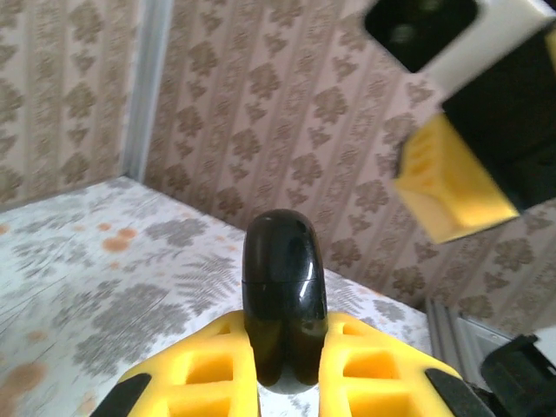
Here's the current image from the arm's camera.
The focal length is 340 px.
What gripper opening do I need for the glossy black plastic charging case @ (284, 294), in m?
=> 0.019 m wide.
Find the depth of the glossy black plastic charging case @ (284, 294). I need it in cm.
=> Estimated at 7.3 cm.
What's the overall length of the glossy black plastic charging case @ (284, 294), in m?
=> 0.044 m.
